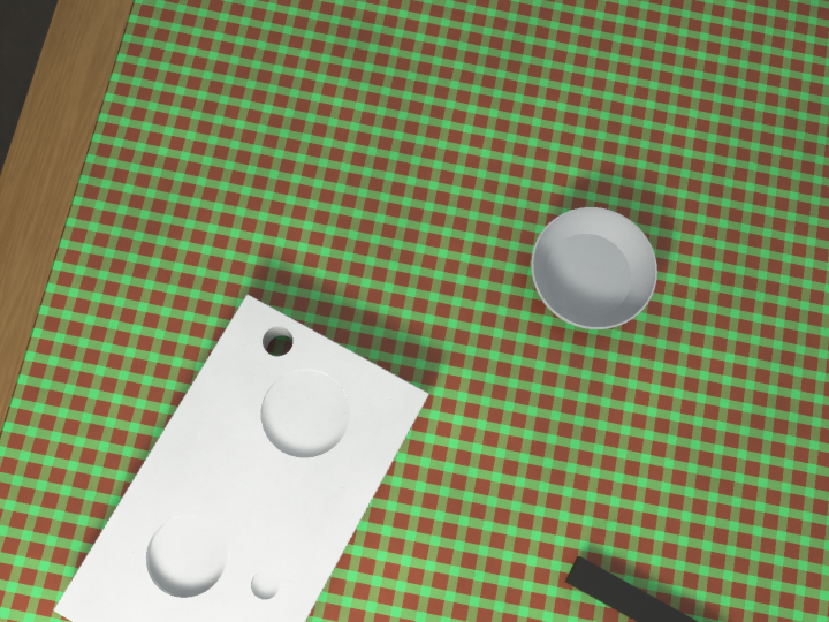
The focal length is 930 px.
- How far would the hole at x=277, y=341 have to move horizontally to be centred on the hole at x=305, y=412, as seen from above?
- 4.8 cm.
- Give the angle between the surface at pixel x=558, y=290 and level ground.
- 0°.
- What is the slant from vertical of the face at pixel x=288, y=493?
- 90°.
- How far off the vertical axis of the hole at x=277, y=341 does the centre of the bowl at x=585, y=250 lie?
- 20.8 cm.
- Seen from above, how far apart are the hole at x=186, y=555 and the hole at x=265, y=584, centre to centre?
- 4.9 cm.
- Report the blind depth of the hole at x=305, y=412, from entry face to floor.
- 0.5 cm.
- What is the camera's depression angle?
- 76°.
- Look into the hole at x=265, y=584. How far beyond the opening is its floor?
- 0.4 cm.
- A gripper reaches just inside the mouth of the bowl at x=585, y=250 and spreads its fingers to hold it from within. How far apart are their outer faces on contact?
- 8.0 cm.
